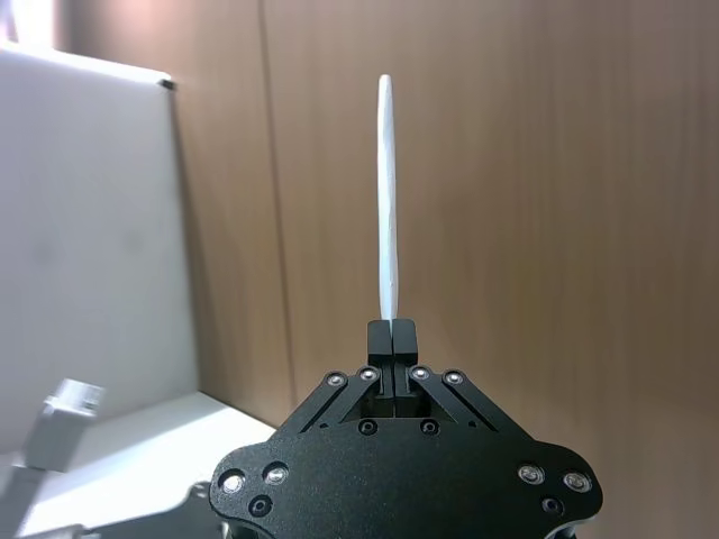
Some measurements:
Q: Work out how far the white panel at [91, 225] is from the surface at [98, 239]. Round it.
A: Around 1 in, point to point.
Q: Need to know the nearer one: the surface at [98, 239] or the surface at [154, 505].
A: I'd say the surface at [154, 505].
Q: Looking at this photo, what's the depth of the white panel at [91, 225]? Round it.
A: It's about 30 in away.
Q: What's the straight distance from the surface at [154, 505] over to the surface at [193, 469]? Round it.
A: It's about 3 in.
Q: Which is the far one, the surface at [370, 112] or the surface at [251, 228]?
A: The surface at [251, 228] is farther.
Q: Tell me how far it is between the surface at [181, 462] and the surface at [625, 267]. Round it.
A: Around 26 in, point to point.
Q: Find the depth of the surface at [625, 267]. Round it.
A: The surface at [625, 267] sits about 14 in away.
